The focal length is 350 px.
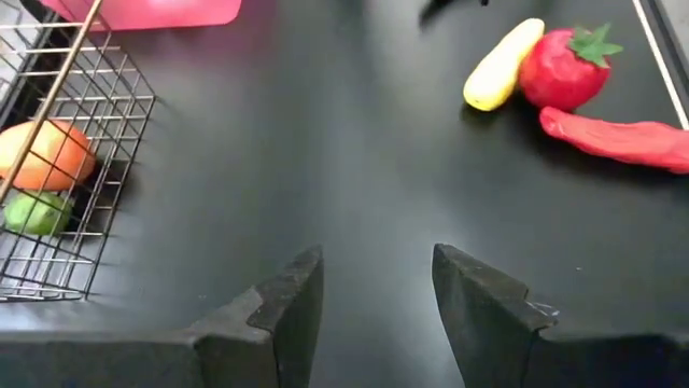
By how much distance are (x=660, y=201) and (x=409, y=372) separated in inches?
10.01

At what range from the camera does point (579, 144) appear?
29.2cm

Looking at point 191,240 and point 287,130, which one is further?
point 287,130

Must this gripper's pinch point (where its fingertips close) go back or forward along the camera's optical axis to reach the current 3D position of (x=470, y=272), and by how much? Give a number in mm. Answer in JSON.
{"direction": "back", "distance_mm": 27}

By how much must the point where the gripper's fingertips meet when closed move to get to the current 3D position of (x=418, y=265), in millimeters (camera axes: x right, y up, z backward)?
(50, -39, -187)

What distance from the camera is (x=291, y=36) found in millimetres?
425

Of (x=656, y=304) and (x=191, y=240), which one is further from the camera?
(x=191, y=240)

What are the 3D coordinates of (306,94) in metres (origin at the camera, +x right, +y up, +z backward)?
(-0.046, 0.114, -0.386)

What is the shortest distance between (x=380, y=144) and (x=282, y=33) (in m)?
0.20

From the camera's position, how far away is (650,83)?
33.5 cm

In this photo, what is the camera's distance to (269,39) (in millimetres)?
427

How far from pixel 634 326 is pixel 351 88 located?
32.5 cm

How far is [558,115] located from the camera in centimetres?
29.8

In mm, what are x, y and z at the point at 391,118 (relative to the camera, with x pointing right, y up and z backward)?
(45, 81, -359)

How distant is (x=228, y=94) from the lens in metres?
0.40

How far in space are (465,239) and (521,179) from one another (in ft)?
0.26

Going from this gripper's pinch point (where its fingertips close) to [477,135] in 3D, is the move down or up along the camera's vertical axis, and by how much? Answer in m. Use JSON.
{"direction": "up", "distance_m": 0.079}

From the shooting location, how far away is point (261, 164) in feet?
1.18

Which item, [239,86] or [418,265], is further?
[239,86]

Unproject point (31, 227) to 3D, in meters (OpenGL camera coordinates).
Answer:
(-0.300, -0.029, -0.327)

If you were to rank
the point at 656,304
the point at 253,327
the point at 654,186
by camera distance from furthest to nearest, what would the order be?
the point at 654,186 > the point at 656,304 > the point at 253,327

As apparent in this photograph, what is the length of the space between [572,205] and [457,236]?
0.10 metres

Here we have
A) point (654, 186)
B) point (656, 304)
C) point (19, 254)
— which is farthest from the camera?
point (19, 254)

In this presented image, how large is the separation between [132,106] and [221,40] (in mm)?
134

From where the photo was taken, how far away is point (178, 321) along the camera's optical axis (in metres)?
0.31

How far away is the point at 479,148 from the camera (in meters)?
0.33

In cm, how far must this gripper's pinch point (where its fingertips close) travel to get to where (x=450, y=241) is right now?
20.8
